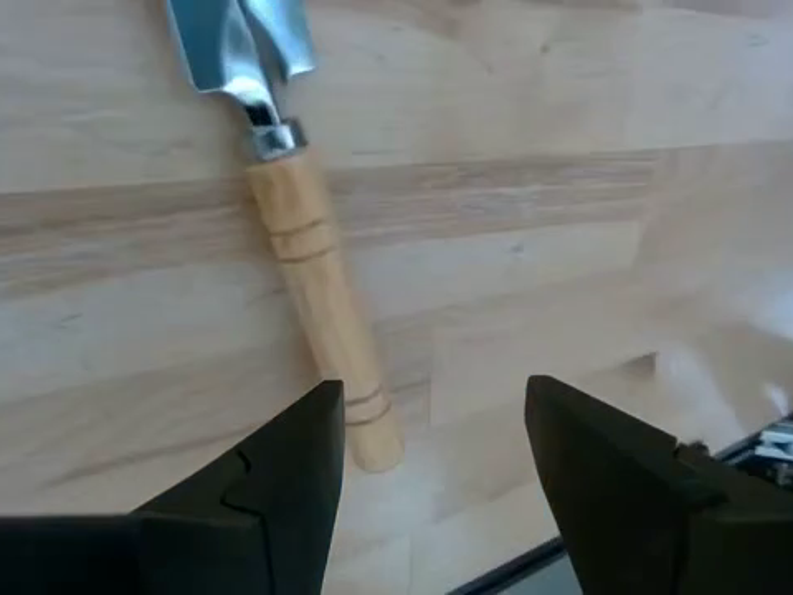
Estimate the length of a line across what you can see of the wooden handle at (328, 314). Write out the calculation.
True size ≈ 1.5 cm
Edges: (302, 324), (359, 303)
Size in the image = √((359 - 302)² + (324 - 303)²) = 61 px
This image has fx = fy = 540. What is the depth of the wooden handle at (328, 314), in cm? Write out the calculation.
Distance from the camera = focal length · true size / size in the image = 540 · 1.5 / 61 = 13.3 cm
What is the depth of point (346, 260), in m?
0.149
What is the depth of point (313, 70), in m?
0.126
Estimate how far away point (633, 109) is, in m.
0.186
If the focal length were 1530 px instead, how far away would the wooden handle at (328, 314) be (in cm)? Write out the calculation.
Distance from the camera = focal length · true size / size in the image = 1530 · 1.5 / 61 = 37.6 cm
